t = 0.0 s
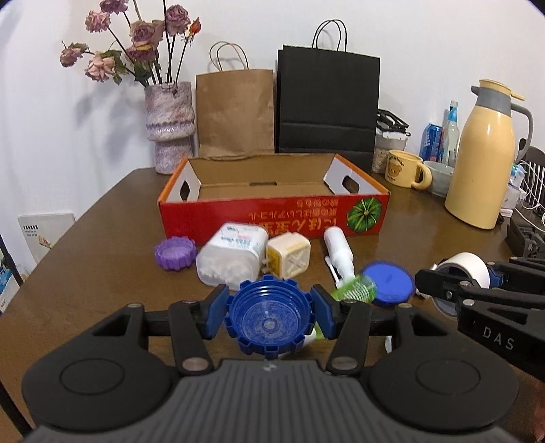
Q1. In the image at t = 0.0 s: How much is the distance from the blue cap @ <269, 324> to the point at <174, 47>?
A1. 748 millimetres

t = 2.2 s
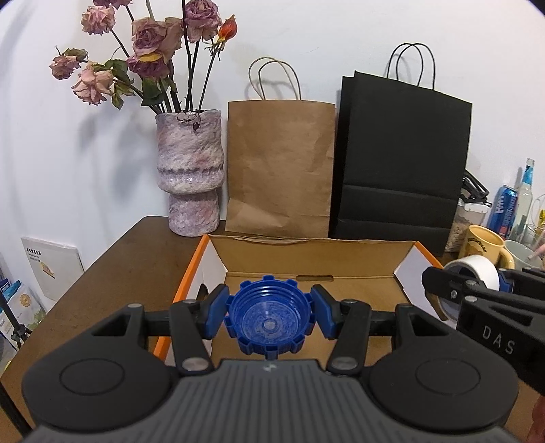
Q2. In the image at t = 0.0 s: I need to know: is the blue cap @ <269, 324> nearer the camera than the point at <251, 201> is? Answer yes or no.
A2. yes

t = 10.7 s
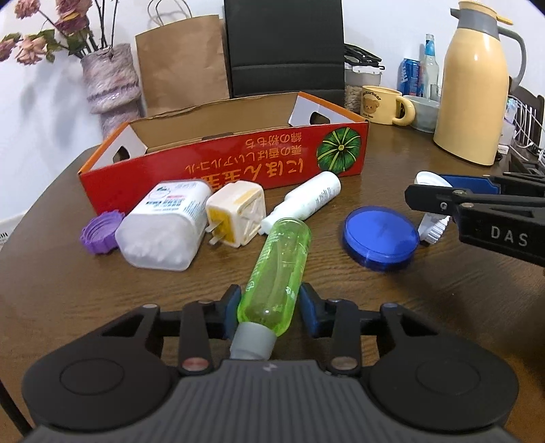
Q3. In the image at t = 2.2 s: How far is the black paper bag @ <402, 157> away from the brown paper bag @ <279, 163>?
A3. 228 millimetres

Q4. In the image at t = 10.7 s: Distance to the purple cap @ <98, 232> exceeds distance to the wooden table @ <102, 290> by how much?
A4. 35 millimetres

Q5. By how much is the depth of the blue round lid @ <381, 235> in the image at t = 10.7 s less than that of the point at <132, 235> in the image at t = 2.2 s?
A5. 293 millimetres

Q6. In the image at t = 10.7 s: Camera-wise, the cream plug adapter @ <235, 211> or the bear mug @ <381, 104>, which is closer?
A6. the cream plug adapter

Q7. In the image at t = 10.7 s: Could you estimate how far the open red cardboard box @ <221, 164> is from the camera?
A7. 250 millimetres

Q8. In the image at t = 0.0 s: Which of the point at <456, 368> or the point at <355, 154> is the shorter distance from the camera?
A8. the point at <456, 368>

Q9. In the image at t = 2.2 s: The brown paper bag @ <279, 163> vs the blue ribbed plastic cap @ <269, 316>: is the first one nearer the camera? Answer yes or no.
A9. no

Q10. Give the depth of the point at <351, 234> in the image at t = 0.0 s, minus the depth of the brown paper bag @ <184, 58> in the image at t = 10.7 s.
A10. -79 millimetres

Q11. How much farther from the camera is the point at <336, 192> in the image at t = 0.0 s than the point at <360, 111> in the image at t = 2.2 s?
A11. 132 millimetres

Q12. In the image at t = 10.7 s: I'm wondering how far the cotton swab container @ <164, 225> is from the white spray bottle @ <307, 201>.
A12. 123 millimetres

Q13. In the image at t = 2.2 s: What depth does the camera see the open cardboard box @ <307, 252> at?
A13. 371 millimetres

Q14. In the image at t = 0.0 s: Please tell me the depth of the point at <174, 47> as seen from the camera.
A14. 548 millimetres

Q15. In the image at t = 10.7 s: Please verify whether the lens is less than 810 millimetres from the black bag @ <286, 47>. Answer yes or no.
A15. yes

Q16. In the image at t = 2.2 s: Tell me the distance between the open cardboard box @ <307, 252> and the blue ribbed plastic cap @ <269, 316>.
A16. 241 millimetres

